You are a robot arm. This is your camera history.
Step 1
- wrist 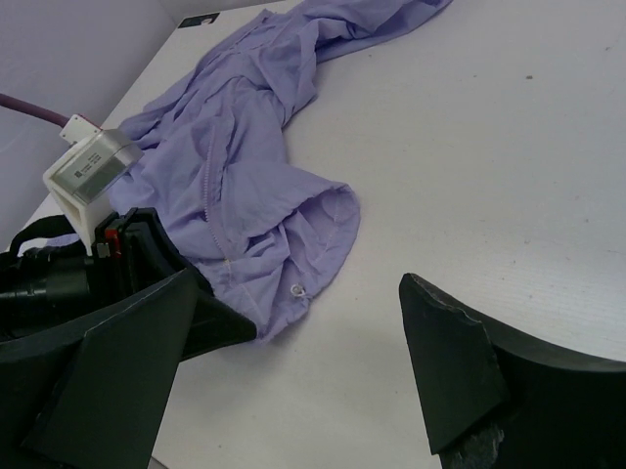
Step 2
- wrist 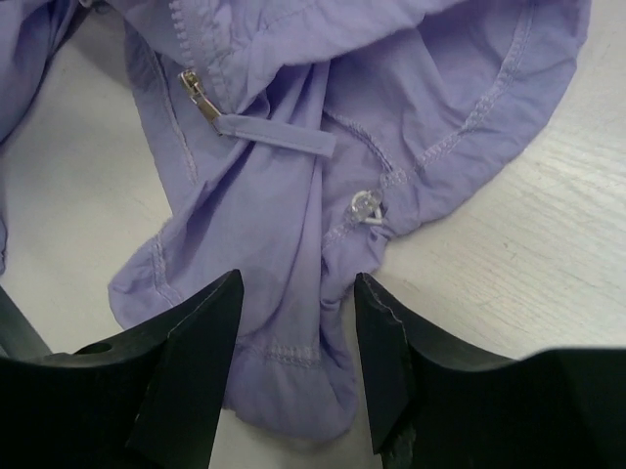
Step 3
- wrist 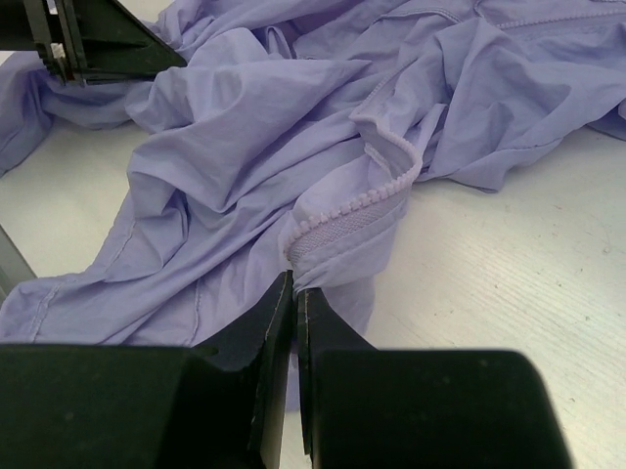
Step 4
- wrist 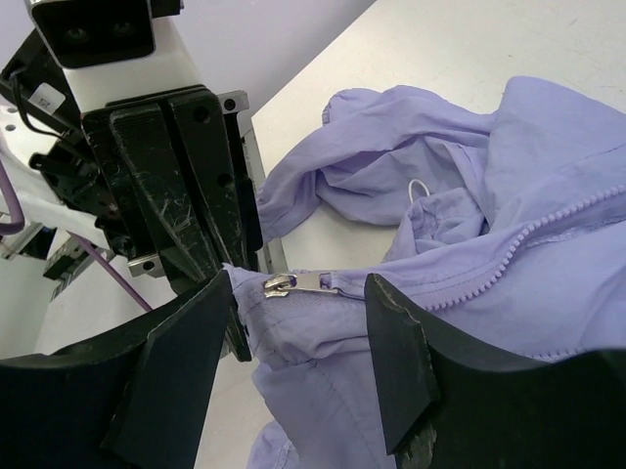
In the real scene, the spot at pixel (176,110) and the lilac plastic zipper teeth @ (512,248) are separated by 16 cm, point to point.
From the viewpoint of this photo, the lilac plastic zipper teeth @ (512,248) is 17 cm away.
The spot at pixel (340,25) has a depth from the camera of 62 cm.
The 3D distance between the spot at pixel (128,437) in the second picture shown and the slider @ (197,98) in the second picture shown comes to 14 cm.
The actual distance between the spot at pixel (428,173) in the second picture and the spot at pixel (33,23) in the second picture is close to 25 cm.
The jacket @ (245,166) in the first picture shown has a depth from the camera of 44 cm.
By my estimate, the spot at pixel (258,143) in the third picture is 26 cm from the camera.
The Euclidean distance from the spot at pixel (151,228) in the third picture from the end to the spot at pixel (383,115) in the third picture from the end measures 13 cm.
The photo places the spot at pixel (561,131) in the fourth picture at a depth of 22 cm.
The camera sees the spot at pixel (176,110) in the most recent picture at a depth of 17 cm.
